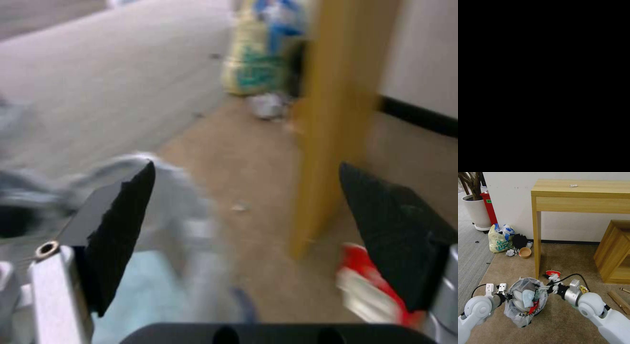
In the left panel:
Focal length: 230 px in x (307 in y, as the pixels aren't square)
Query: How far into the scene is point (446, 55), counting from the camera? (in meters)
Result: Close to 0.694m.
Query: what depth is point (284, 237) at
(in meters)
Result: It's roughly 0.590m from the lens.
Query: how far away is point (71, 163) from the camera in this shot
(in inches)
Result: Estimated at 33.9in.
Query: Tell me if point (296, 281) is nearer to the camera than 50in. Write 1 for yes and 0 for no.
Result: 1
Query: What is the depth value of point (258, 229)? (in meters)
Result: About 0.613m.
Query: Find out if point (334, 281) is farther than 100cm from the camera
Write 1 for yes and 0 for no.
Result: 0
